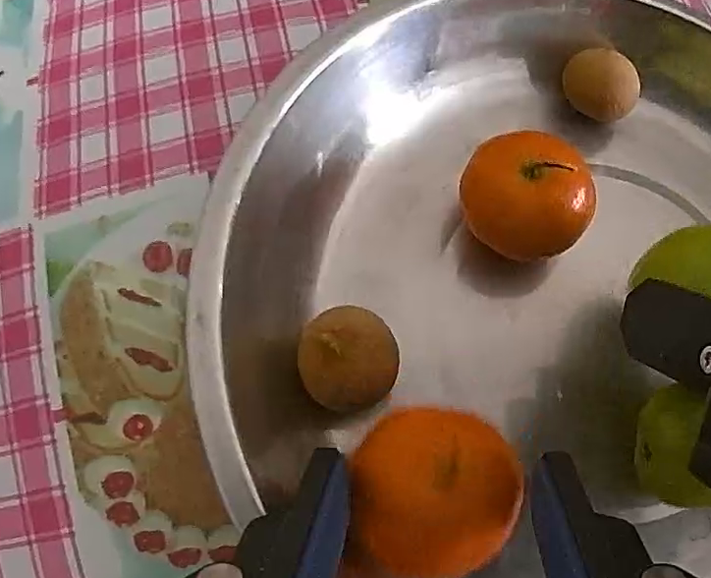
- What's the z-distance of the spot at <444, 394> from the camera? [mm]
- 160 millimetres
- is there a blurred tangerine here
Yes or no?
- yes
